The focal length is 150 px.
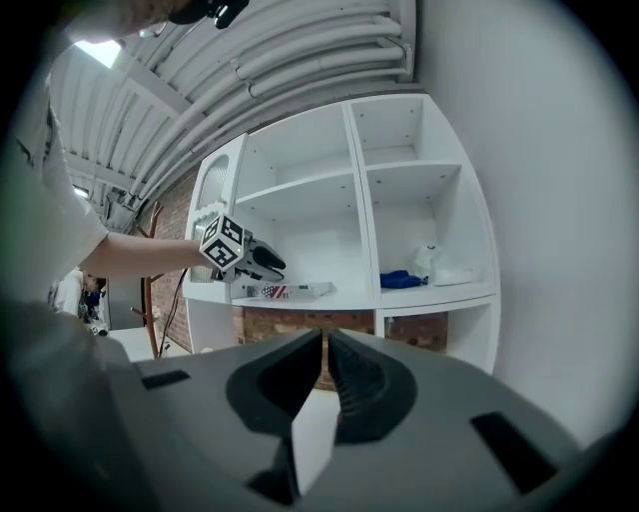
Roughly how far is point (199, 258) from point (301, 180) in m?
0.323

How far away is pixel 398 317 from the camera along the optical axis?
543 mm

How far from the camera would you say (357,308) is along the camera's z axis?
1.007 ft

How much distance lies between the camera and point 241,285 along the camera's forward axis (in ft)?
1.470

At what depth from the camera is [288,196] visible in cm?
43.8

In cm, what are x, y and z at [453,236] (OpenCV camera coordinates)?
(38.5, -6.0, 36.2)

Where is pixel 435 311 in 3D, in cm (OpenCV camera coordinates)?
(23.2, 11.3, 26.0)

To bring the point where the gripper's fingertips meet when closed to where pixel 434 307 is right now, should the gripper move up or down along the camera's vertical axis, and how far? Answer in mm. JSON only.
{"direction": "down", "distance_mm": 52}

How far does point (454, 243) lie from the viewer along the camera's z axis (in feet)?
1.177

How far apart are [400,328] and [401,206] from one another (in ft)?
1.568

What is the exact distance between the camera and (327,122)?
1.498 feet

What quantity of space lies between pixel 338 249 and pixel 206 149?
5.886ft

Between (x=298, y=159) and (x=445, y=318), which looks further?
(x=298, y=159)

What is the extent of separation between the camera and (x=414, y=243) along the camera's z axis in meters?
0.490

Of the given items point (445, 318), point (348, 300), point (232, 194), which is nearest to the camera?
point (348, 300)

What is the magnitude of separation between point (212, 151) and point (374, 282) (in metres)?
1.846

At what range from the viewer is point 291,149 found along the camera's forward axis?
0.582 meters

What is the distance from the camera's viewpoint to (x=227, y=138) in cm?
105.9

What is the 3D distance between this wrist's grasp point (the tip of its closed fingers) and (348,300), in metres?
0.233

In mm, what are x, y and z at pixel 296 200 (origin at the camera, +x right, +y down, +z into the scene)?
(-90, -183, 468)

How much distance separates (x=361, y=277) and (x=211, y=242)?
47.2 centimetres

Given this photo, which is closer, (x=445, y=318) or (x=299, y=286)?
(x=299, y=286)

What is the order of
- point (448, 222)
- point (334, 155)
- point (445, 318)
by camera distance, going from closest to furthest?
point (448, 222)
point (445, 318)
point (334, 155)

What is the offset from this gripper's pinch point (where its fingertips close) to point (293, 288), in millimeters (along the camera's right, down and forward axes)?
(-82, 39, 320)

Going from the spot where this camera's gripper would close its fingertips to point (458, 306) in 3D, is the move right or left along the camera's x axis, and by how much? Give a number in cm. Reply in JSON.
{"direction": "right", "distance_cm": 29.1}

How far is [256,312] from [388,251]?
70.6 cm

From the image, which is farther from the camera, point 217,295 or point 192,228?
point 192,228
